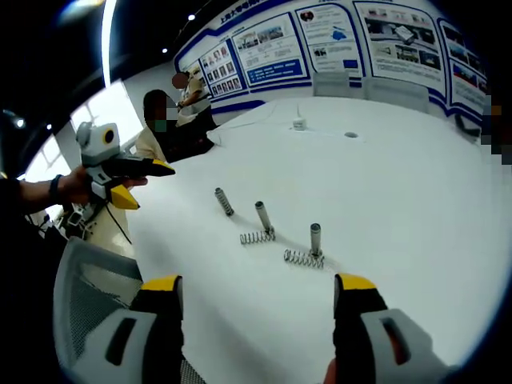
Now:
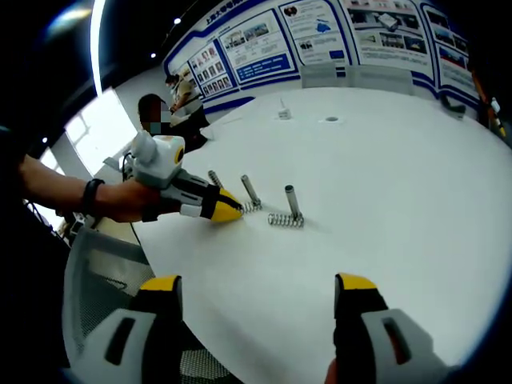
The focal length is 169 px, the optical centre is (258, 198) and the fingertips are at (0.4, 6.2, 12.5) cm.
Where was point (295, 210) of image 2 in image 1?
[316, 249]
